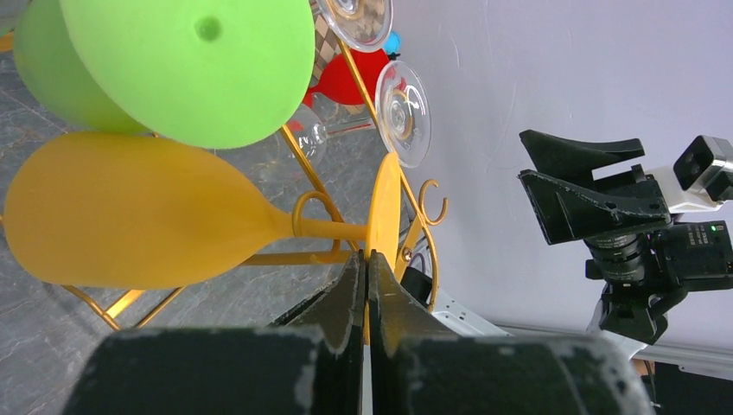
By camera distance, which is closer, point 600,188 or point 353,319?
point 353,319

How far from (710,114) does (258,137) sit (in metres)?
0.769

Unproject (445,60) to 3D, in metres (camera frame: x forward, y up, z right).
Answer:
(0.805, 0.322, 0.157)

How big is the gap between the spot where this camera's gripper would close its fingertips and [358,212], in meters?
0.604

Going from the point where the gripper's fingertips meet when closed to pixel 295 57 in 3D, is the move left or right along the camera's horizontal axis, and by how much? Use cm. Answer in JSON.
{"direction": "left", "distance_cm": 2.9}

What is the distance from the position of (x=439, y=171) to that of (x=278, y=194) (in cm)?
44.2

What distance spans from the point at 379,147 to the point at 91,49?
73.8 cm

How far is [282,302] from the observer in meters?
0.581

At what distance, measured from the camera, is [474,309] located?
3.169 ft

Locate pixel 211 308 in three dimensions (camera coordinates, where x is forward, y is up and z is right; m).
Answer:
(0.485, -0.129, -0.210)

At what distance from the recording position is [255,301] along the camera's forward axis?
541 mm

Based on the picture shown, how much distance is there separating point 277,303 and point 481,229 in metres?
0.520

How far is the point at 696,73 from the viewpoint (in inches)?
23.65

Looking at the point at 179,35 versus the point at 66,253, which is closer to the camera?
the point at 179,35

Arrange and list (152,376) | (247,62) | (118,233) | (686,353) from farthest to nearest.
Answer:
(686,353) → (118,233) → (247,62) → (152,376)

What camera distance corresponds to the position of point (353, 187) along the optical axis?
74.2cm

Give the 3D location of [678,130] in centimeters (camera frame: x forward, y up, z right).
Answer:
(63.4, 13.5, 52.4)

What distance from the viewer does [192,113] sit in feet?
0.382

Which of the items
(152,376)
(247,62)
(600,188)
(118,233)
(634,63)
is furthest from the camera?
(634,63)

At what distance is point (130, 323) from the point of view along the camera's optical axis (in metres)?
0.406

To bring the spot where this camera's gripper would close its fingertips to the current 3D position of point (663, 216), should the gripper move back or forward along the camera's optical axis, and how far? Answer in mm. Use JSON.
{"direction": "forward", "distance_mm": 164}

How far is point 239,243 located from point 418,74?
77.0 cm

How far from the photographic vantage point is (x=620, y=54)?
2.114ft

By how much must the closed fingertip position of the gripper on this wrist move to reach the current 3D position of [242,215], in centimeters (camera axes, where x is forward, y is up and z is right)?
(1.8, 1.5, -5.6)

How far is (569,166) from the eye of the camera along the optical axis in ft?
1.309

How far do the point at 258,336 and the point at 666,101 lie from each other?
2.657ft
